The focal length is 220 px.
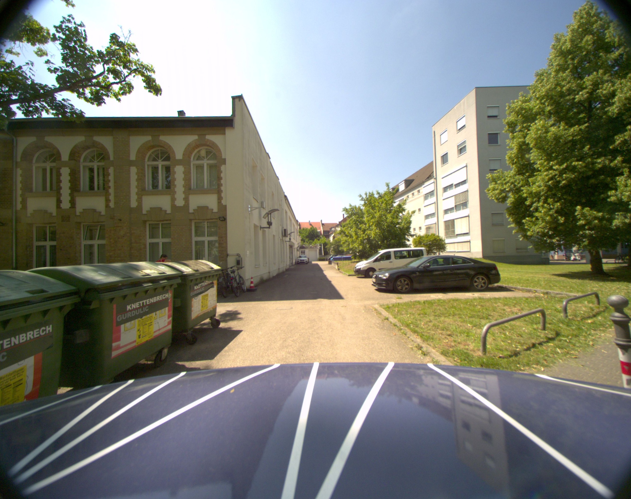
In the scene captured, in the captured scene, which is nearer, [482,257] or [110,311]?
[110,311]

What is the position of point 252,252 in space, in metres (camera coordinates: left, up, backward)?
(3.24, -0.05, -11.14)

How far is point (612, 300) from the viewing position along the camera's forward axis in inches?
256

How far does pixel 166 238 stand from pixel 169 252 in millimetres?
666

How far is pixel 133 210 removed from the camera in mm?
9919

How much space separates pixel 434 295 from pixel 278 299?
18.9 ft

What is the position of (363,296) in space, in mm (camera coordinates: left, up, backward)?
(-1762, -1686, -8418)

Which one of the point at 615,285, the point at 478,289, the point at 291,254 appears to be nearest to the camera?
the point at 478,289

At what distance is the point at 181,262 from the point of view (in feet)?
32.6

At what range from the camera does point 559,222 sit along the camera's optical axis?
10.3 meters

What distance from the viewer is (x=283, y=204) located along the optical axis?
2447cm

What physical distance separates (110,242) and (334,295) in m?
10.2

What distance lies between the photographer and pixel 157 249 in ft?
35.0

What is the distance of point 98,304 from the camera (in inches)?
86.2

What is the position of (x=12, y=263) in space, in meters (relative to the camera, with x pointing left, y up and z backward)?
(13.32, -0.49, -9.69)

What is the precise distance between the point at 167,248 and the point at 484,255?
1176 inches

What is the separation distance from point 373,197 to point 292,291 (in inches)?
802

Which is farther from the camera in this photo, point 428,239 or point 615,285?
point 428,239

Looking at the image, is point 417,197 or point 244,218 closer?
point 244,218

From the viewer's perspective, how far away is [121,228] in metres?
9.80

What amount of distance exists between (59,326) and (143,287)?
0.92 meters

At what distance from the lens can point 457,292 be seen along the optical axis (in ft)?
28.1

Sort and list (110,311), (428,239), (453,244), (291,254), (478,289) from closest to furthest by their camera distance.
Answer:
1. (110,311)
2. (478,289)
3. (428,239)
4. (453,244)
5. (291,254)
